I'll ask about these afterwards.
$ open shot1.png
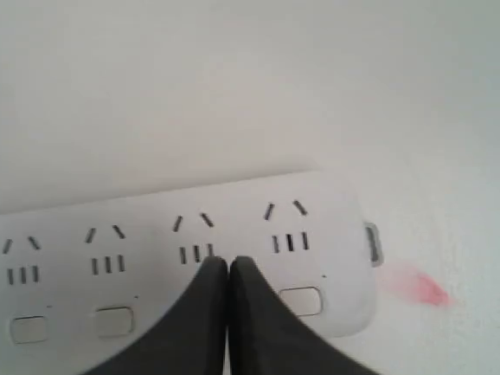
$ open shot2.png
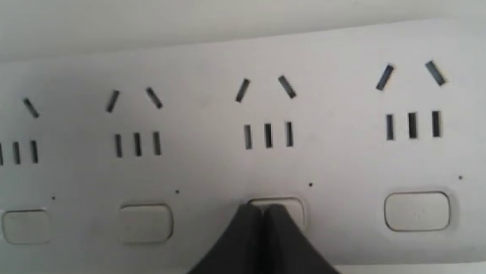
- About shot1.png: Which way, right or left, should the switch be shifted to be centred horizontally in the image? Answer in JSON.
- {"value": "right"}
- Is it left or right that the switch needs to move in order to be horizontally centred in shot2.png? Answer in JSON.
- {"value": "left"}
